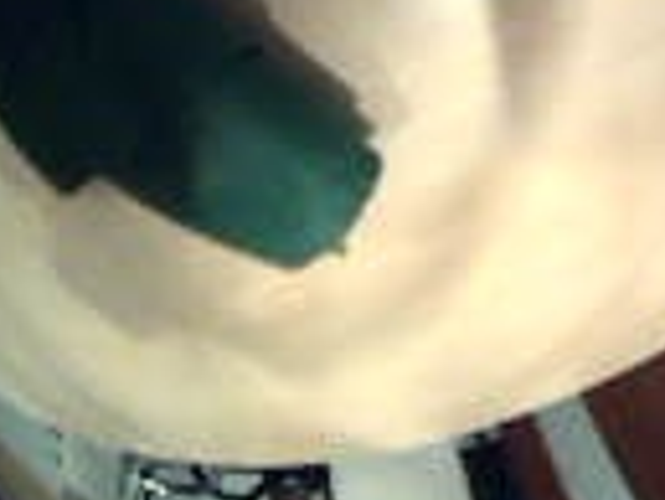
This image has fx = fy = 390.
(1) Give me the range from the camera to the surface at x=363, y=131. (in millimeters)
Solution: Approximately 96 millimeters.
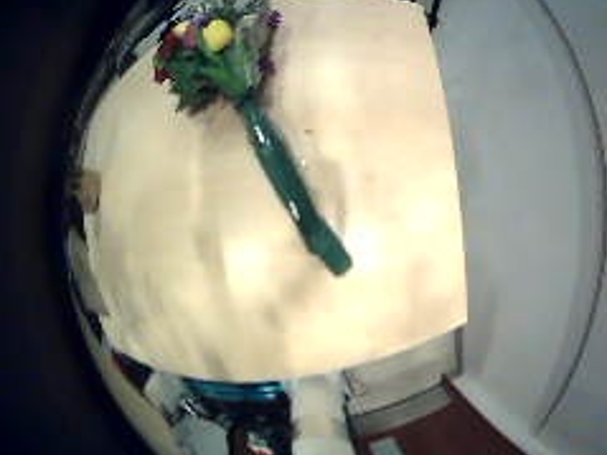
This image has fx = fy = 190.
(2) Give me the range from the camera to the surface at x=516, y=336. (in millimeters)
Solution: Approximately 427 millimeters.
